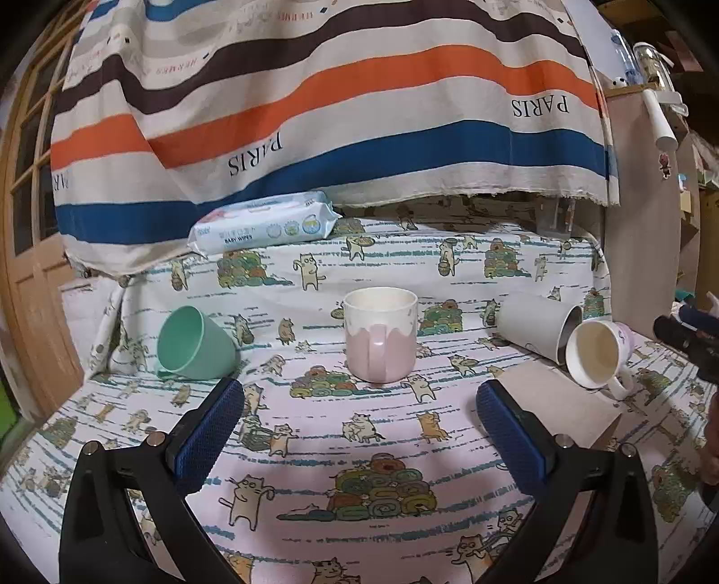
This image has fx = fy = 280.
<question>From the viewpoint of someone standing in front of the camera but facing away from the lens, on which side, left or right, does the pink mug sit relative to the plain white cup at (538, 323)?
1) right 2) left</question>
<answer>2) left</answer>
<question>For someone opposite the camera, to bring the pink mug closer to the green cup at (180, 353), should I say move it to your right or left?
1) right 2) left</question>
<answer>1) right</answer>
